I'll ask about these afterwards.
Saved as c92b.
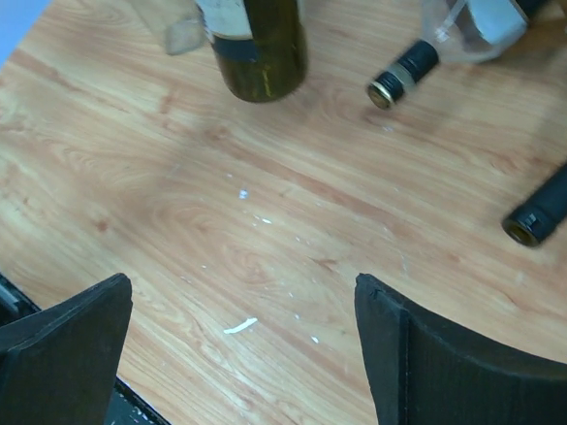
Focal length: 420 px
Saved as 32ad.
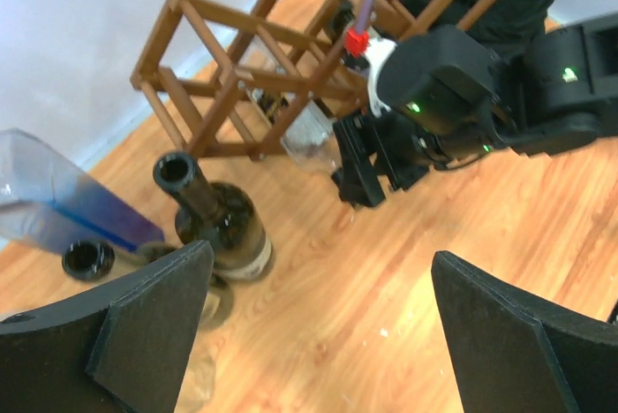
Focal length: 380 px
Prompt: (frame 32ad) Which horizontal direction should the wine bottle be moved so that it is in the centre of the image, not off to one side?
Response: right

